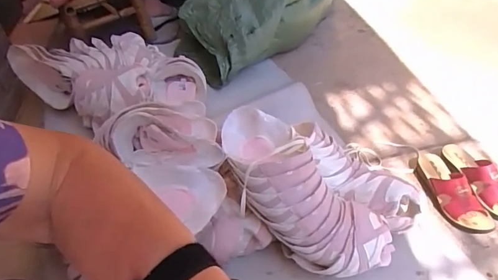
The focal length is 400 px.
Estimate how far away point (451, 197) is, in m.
0.89
